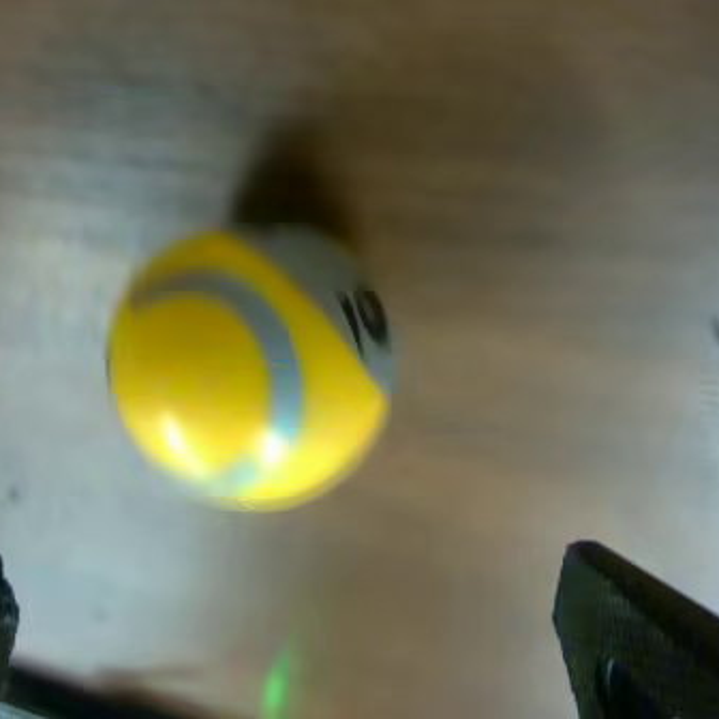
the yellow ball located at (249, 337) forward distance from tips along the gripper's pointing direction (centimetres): 3.6
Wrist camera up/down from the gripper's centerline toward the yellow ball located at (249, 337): up
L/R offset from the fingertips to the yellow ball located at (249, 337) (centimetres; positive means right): -0.6
